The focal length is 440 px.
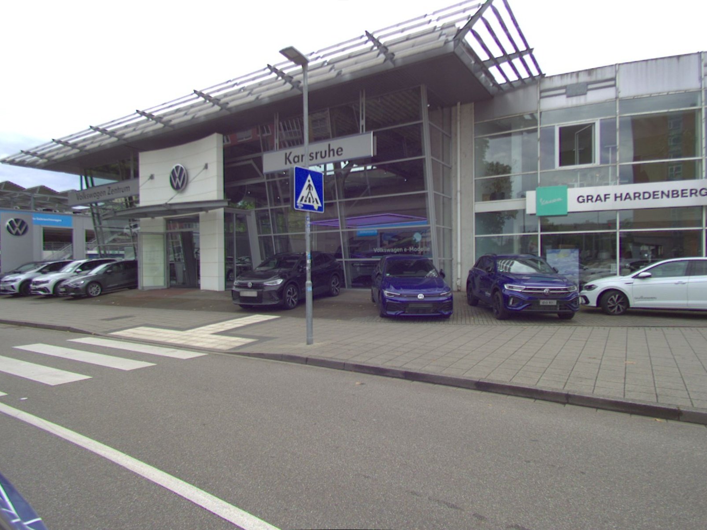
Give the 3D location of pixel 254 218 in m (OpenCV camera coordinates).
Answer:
(-4.28, -1.96, 18.96)

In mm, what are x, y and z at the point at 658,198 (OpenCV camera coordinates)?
(8921, -1883, 13042)

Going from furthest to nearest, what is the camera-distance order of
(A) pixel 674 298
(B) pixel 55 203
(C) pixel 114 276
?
(B) pixel 55 203 → (C) pixel 114 276 → (A) pixel 674 298

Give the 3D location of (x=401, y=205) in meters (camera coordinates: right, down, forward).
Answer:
(4.08, -4.95, 37.88)

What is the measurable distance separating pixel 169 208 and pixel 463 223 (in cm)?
1083

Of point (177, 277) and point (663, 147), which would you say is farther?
point (177, 277)

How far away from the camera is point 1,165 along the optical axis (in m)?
24.8

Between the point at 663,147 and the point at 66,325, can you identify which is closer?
the point at 66,325

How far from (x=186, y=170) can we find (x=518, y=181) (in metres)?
13.3

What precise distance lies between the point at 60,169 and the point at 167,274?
38.1 ft

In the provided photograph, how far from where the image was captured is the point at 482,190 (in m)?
16.4

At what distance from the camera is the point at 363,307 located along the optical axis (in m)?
12.6

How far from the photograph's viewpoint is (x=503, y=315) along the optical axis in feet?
34.1

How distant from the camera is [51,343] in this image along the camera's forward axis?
29.9 ft

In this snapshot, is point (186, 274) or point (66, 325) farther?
point (186, 274)

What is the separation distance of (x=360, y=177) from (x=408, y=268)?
19.9m

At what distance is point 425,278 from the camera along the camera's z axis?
10905mm

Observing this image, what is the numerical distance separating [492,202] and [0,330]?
15.2 m

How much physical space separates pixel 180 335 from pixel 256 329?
169 centimetres

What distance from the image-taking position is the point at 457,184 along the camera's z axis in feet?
52.2

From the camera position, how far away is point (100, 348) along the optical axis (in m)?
8.44

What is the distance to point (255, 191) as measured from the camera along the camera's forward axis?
20.6 metres

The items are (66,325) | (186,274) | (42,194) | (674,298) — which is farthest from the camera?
(42,194)
